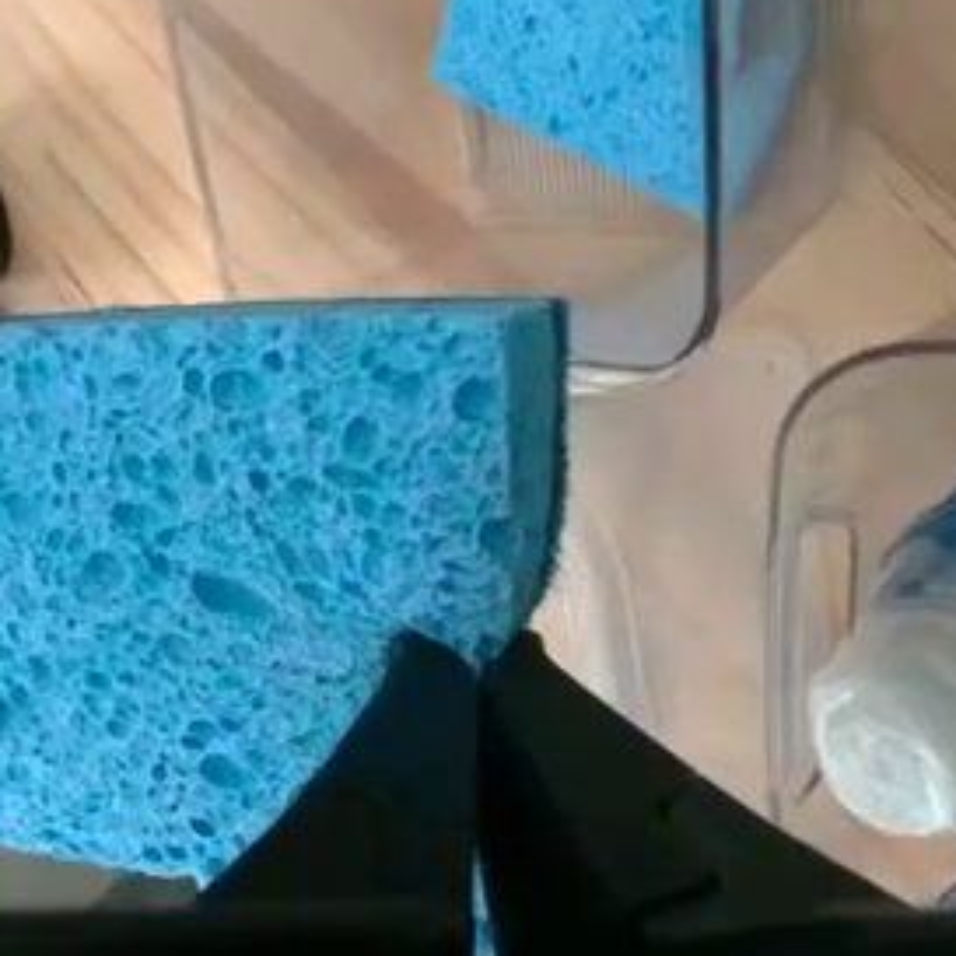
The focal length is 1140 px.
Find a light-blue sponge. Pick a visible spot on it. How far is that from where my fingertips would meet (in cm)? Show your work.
Where the fingertips would meet: pixel (478, 696), depth ≈ 11.0 cm
Light-blue sponge: pixel (127, 516), depth ≈ 11.4 cm
Ahead = object depth - fingertip depth = 11.4 - 11.0 = 0.4 cm
Right of the fingertips ≈ -3.5 cm
Down from the fingertips ≈ -1.7 cm
Total distance = √(ahead² + right² + down²) = √(0.4² + (-3.5)² + (-1.7)²) = 3.9 cm
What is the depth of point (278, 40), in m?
0.41
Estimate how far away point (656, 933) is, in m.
0.06
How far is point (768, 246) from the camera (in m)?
0.32
